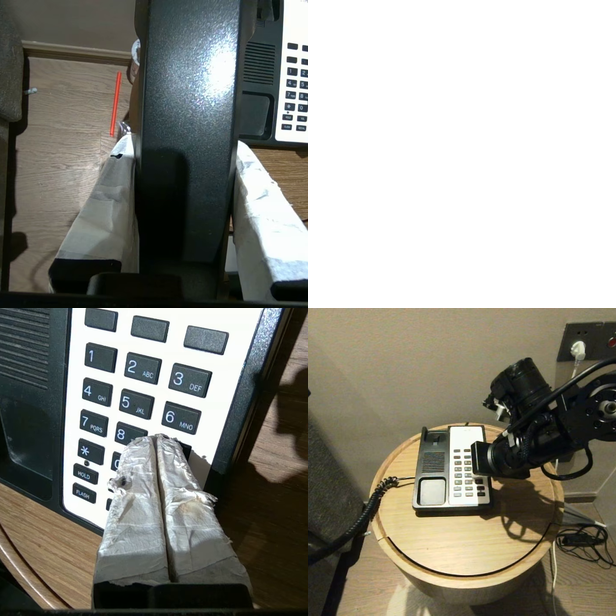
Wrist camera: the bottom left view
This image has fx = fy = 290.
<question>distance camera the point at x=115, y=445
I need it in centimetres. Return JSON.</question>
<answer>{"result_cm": 13.5}</answer>
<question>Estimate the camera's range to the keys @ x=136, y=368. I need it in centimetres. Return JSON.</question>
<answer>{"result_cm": 11.9}</answer>
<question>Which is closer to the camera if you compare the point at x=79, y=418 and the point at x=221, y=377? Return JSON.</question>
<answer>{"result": "point at x=221, y=377"}</answer>
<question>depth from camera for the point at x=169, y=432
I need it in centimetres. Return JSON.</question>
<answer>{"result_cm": 12.3}</answer>
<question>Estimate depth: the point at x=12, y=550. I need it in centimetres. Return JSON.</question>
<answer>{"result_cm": 23.8}</answer>
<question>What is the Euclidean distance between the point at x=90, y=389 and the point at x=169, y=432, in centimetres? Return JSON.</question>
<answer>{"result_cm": 4.3}</answer>
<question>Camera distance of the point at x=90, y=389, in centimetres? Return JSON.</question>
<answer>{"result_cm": 13.1}</answer>
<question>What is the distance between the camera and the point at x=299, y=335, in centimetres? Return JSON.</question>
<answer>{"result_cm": 12.7}</answer>
